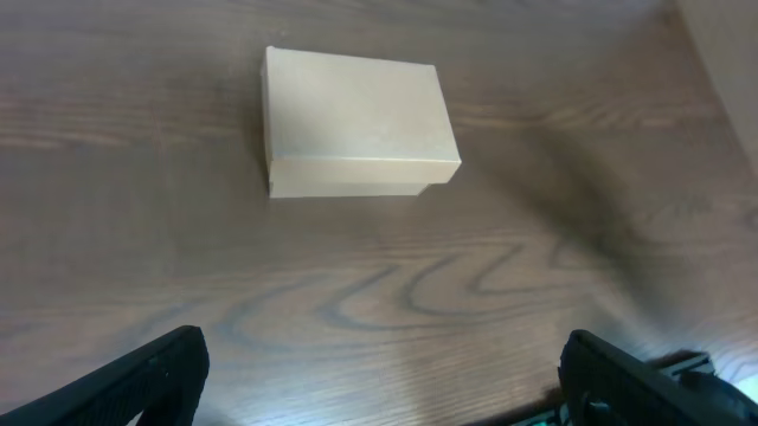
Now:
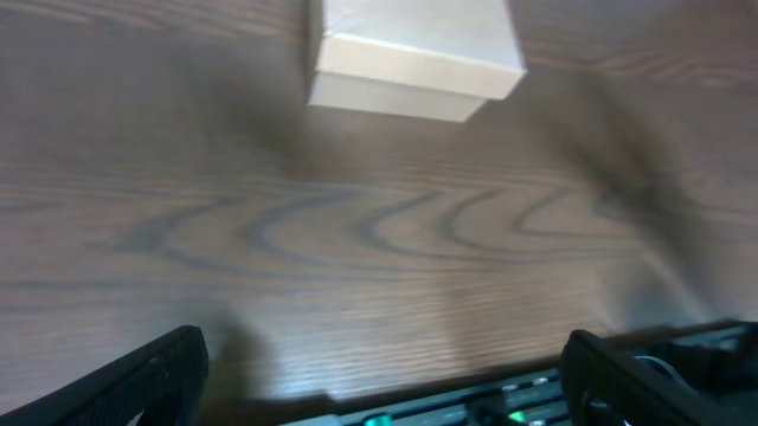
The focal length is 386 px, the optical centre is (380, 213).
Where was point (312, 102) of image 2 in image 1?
[273, 196]
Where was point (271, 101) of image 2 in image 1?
[235, 198]
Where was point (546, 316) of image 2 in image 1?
[506, 372]
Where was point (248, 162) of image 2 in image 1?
[216, 261]
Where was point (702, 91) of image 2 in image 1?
[647, 130]
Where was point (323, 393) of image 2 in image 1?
out of view
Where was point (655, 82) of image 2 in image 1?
[601, 127]
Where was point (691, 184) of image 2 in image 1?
[641, 222]
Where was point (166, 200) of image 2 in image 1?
[142, 307]
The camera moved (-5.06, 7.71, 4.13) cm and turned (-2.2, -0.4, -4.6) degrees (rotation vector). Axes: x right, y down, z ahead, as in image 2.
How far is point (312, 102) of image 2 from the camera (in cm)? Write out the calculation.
In image 1: (273, 196)
Lens distortion: small
Without the rotation = (273, 196) rotated by (2.2, 0.4, 4.6) degrees = (278, 173)
Shift in y = 173 − 102 = 71 px
Pixels from centre = 173 − 213 = -40 px
Depth = (focal length × move down − pixels from centre × move ahead) ÷ shift = (386 × 7.71 − (-40) × 4.13) ÷ 71 = (2976.06 − (-165.2)) ÷ 71 = 3141.26 ÷ 71 = 44.2 cm
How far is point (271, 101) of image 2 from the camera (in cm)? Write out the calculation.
In image 1: (235, 198)
Lens distortion: small
Without the rotation = (235, 198) rotated by (2.2, 0.4, 4.6) degrees = (240, 172)
Shift in y = 172 − 101 = 71 px
Pixels from centre = 172 − 213 = -41 px
Depth = (focal length × move down − pixels from centre × move ahead) ÷ shift = (386 × 7.71 − (-41) × 4.13) ÷ 71 = (2976.06 − (-169.33)) ÷ 71 = 3145.39 ÷ 71 = 44.3 cm
